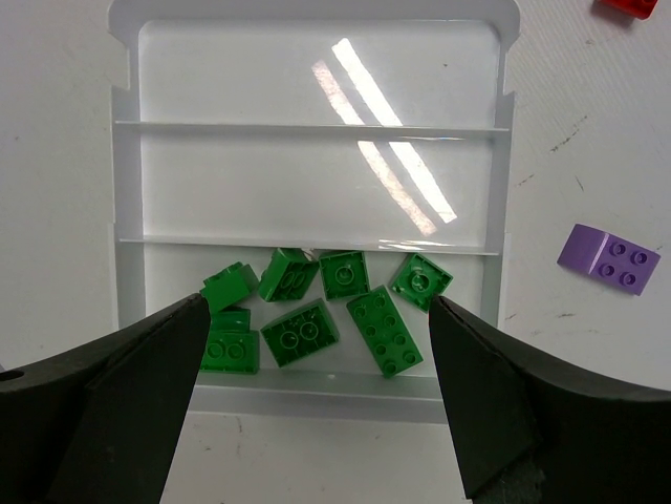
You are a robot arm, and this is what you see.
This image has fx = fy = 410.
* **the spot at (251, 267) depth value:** 0.314 meters.
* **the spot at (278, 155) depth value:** 0.302 meters.
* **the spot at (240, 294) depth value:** 0.285 meters.
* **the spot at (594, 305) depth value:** 0.307 meters.
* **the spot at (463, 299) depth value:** 0.308 meters.
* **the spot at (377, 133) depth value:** 0.294 meters.
